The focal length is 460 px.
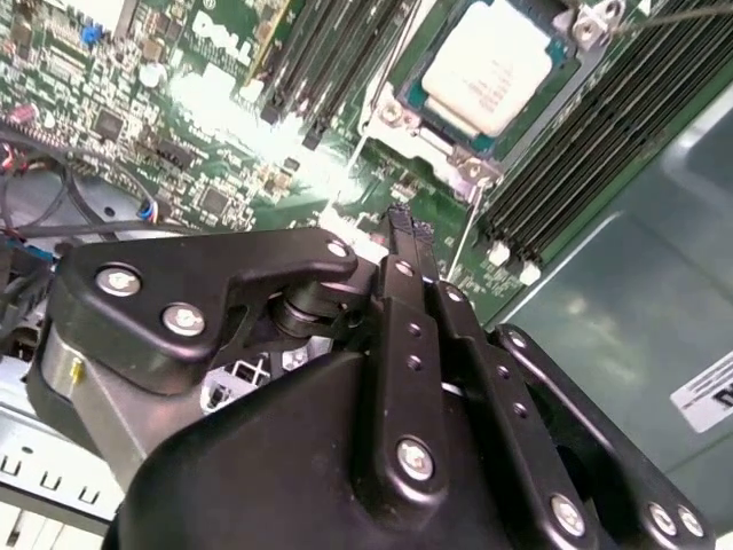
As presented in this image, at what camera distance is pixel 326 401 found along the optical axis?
0.075 metres

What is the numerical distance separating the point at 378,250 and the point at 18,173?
19.5 cm

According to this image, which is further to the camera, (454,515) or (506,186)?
(506,186)

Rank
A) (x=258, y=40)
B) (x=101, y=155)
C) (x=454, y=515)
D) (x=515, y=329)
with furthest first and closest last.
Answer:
1. (x=101, y=155)
2. (x=258, y=40)
3. (x=515, y=329)
4. (x=454, y=515)

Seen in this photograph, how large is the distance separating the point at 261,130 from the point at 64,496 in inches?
8.08

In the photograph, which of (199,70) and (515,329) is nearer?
(515,329)

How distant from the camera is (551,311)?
224 millimetres

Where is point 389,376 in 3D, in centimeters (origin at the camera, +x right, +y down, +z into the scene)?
(0.4, 1.7, 7.6)

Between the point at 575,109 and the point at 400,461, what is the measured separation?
19.2 cm

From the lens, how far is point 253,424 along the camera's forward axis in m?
0.064

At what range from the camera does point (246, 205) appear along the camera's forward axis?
231mm

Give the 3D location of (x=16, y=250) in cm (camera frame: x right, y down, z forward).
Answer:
(-15.0, -1.0, 19.3)

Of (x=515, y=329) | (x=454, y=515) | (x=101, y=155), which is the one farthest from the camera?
(x=101, y=155)

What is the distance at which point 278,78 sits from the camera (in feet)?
0.629

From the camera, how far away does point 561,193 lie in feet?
0.714

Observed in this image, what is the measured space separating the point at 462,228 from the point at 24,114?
8.41 inches

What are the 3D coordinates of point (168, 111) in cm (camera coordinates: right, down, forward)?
(-9.0, -7.4, 20.8)

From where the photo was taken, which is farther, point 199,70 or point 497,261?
point 497,261

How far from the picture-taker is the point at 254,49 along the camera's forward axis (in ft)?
0.634

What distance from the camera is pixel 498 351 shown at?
0.102 metres

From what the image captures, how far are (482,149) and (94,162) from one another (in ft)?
0.615

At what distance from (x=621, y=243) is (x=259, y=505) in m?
0.203

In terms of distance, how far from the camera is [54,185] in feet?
0.748
